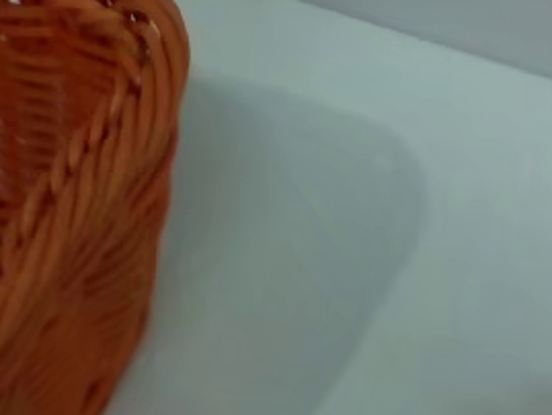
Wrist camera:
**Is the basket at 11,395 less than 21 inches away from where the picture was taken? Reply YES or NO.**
YES

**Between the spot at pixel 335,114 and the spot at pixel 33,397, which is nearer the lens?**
The spot at pixel 33,397 is nearer.

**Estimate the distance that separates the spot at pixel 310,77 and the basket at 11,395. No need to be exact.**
About 6 inches apart.

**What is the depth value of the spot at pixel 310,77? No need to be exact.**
Estimated at 14 inches.

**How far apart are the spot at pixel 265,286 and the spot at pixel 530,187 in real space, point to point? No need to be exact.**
Roughly 3 inches in a straight line.

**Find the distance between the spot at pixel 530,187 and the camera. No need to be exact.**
12 inches, roughly.

